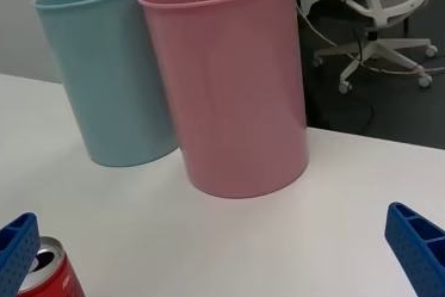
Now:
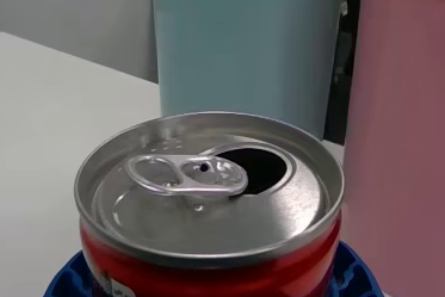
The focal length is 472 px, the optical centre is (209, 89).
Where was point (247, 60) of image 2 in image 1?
[100, 64]
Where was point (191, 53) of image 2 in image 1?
[68, 65]
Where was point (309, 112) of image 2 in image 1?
[156, 90]
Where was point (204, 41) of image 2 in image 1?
[72, 57]
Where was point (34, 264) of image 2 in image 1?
out of view
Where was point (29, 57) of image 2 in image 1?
[7, 87]
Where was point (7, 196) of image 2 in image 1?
out of view
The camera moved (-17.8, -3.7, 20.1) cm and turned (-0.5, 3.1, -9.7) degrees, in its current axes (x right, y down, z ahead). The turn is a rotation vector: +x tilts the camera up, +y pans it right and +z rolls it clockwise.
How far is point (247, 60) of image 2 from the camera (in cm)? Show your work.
Match in image 1: (100, 64)
Lens distortion: small
With the camera's turn undone = (100, 64) rotated by (0.5, -3.1, 9.7) degrees = (79, 39)
Shift in x = 79 - 247 = -168 px
Pixels from centre = 79 - 209 = -130 px
Depth = (focal length * move right - pixels from centre * move ahead) / shift = (472 * (-17.8) - (-130) * 20.1) / (-168) = (-8401.6 - (-2613)) / (-168) = -5788.6 / (-168) = 34.5 cm
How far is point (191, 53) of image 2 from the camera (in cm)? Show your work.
Match in image 1: (68, 65)
Lens distortion: small
With the camera's turn undone = (68, 65) rotated by (0.5, -3.1, 9.7) degrees = (46, 34)
Shift in x = 46 - 191 = -145 px
Pixels from centre = 46 - 209 = -163 px
Depth = (focal length * move right - pixels from centre * move ahead) / shift = (472 * (-17.8) - (-163) * 20.1) / (-145) = (-8401.6 - (-3276.3)) / (-145) = -5125.3 / (-145) = 35.3 cm
